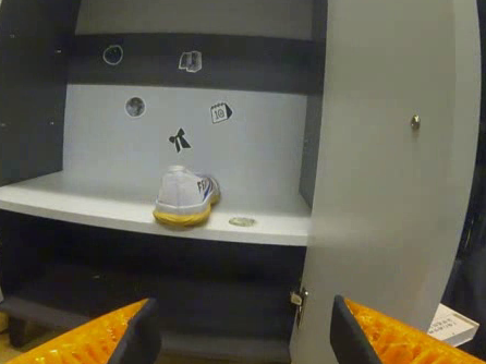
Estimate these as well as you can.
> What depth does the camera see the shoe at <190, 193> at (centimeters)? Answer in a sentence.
The shoe at <190, 193> appears at a camera distance of 38.4 centimeters.
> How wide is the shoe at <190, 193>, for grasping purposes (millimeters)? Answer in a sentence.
The real width of the shoe at <190, 193> is roughly 65 millimeters.
